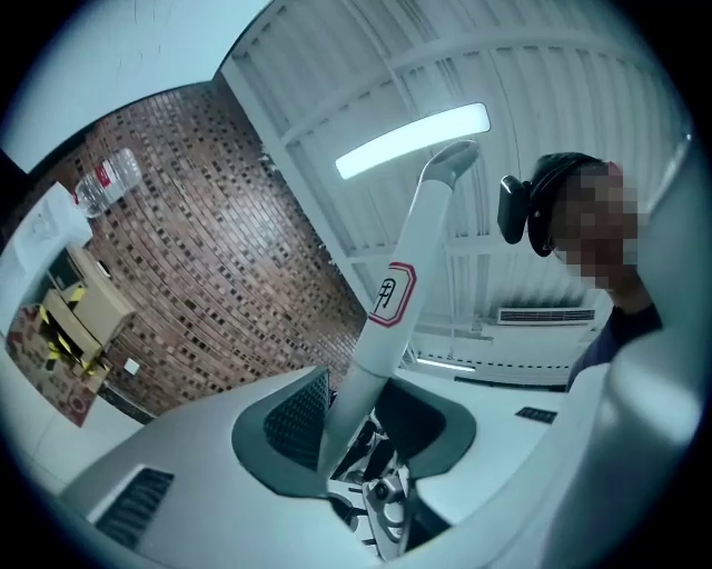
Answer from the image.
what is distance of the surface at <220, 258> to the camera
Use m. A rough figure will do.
Around 1.10 metres.
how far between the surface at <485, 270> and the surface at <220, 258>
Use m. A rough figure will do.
Around 2.61 metres.
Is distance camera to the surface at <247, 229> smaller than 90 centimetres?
No.
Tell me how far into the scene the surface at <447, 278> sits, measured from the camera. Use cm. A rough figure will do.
Around 197 centimetres.
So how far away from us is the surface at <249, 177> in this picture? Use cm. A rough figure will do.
Around 123 centimetres.
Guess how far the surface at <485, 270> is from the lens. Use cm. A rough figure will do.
Around 162 centimetres.
